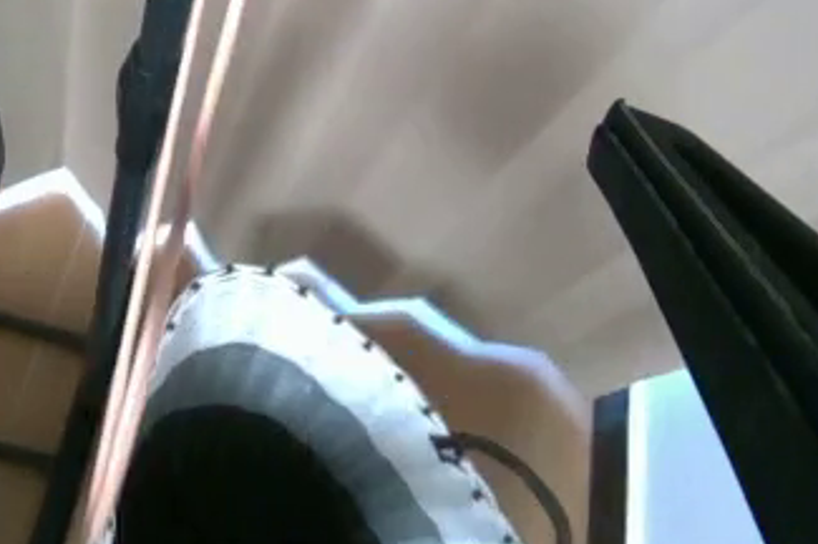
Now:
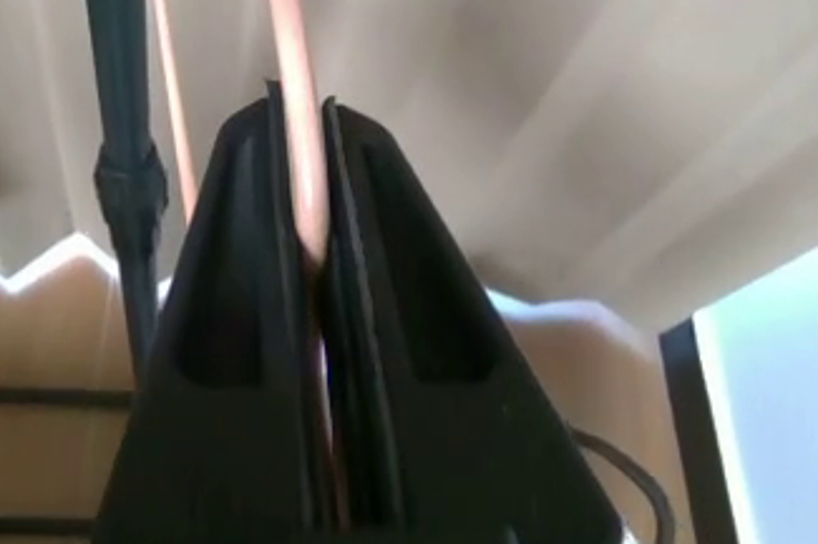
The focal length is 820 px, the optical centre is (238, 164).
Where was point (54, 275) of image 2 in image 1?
[27, 206]
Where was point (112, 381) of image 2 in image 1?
[65, 319]
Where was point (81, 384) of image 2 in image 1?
[35, 315]
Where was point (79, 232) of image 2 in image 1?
[66, 170]
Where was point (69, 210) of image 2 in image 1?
[62, 144]
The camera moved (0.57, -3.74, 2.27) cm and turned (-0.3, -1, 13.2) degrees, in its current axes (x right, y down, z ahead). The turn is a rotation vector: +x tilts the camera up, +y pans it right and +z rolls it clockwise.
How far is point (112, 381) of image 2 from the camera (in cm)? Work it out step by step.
Match in image 1: (65, 319)
Lens distortion: small
Corrected for the turn = (65, 319) rotated by (0.3, 1, -13.2) degrees = (119, 348)
Disparity in y = 348 - 381 = -33 px
Pixels from centre = 348 - 164 = 184 px
Depth = (focal length * move down - pixels from centre * move ahead) / disparity = (820 * (-3.74) - 184 * 2.27) / (-33) = (-3066.8 - 417.68) / (-33) = -3484.48 / (-33) = 105.6 cm
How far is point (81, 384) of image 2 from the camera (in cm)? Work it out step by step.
Match in image 1: (35, 315)
Lens distortion: small
Corrected for the turn = (35, 315) rotated by (0.3, 1, -13.2) degrees = (89, 351)
Disparity in y = 351 - 384 = -33 px
Pixels from centre = 351 - 164 = 187 px
Depth = (focal length * move down - pixels from centre * move ahead) / disparity = (820 * (-3.74) - 187 * 2.27) / (-33) = (-3066.8 - 424.49) / (-33) = -3491.29 / (-33) = 105.8 cm
